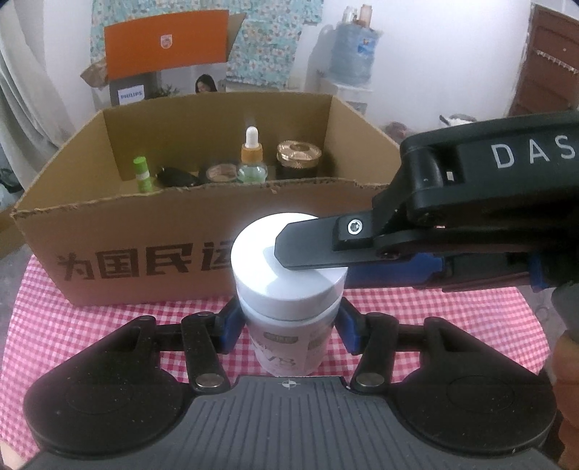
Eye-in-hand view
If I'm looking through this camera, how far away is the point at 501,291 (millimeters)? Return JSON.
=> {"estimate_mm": 241}
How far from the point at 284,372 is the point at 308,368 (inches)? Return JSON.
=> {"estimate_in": 0.6}
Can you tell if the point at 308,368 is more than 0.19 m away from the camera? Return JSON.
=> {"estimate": false}
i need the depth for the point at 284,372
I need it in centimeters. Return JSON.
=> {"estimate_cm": 14.0}
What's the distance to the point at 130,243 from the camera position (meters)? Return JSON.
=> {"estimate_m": 0.147}
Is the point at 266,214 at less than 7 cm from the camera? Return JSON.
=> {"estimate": false}
